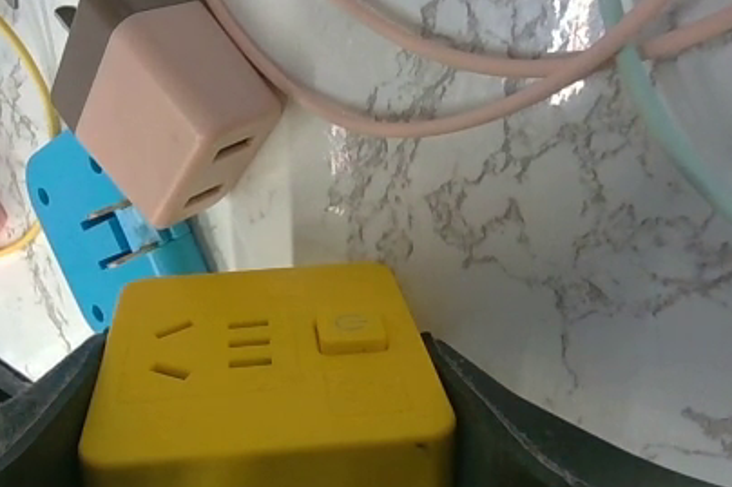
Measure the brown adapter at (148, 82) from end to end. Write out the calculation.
Real size ≈ 5.3 cm
Opposite edges: (80, 0), (233, 183)
Size in the image = sqrt((233 - 80)^2 + (183 - 0)^2) = 239 px
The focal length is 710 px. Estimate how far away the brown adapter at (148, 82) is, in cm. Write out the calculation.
Depth = focal length * real size / size in the image = 710 * 5.3 / 239 = 15.7 cm
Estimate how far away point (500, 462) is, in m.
0.092
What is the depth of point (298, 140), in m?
0.161
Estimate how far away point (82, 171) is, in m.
0.197
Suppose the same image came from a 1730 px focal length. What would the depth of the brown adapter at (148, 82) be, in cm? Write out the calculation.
Depth = focal length * real size / size in the image = 1730 * 5.3 / 239 = 38.4 cm
